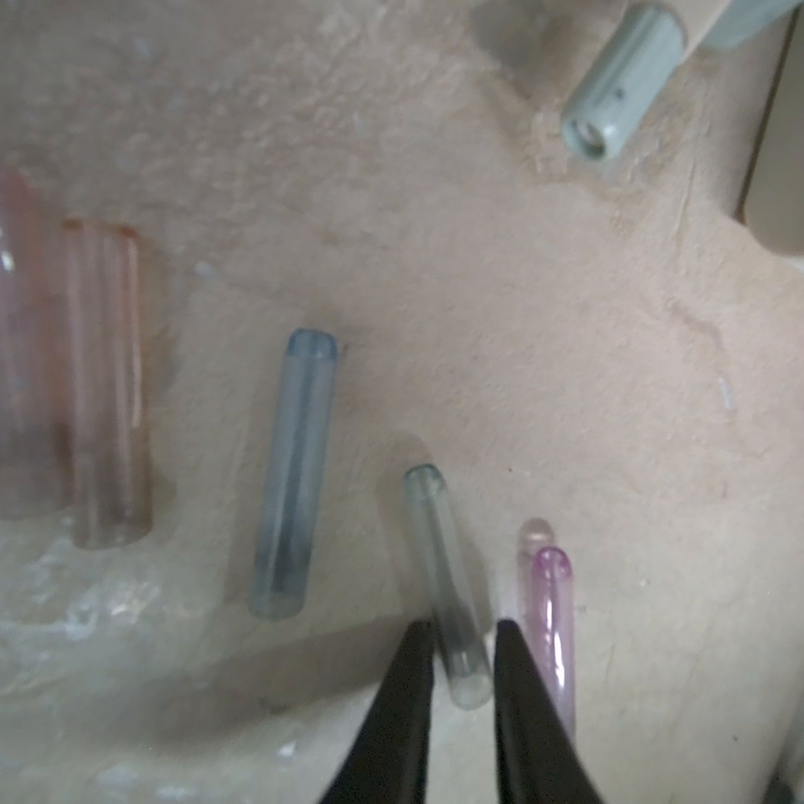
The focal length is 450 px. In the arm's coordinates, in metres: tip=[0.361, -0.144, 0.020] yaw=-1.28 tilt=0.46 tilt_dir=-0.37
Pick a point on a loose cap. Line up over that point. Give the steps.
Loose cap: pixel (445, 585)
Going straight down, the gripper lands at: (469, 644)
Gap right in the image ≈ -0.006 m
Gap up in the image ≈ 0.015 m
Image right, in the arm's axes = (cos(yaw), sin(yaw)) = (cos(-1.28), sin(-1.28)) = (0.287, -0.958)
Image up, in the arm's axes = (-sin(yaw), cos(yaw)) = (0.958, 0.287)
Move = gap right * image right + gap up * image up = -0.006 * (0.287, -0.958) + 0.015 * (0.958, 0.287) = (0.013, 0.010) m
Target = tip + move = (0.361, -0.144) + (0.013, 0.010) = (0.374, -0.134) m
Distance to move = sqrt(0.013^2 + 0.010^2) = 0.016 m
Lined up to begin with (within 0.02 m)? 0.016 < 0.02, so yes
